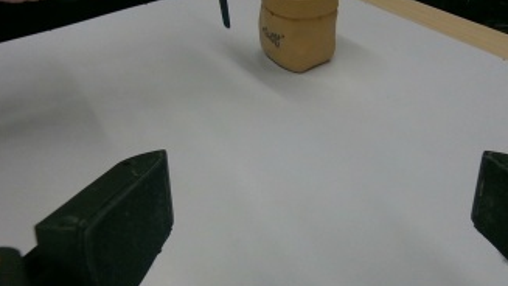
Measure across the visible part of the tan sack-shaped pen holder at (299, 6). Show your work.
Real size ≈ 7.6 cm
Edges: (260, 20), (336, 20)
Size in the image = 336 - 260 = 76 px
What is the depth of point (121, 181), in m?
0.07
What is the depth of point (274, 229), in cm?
21.6
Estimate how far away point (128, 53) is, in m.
0.39
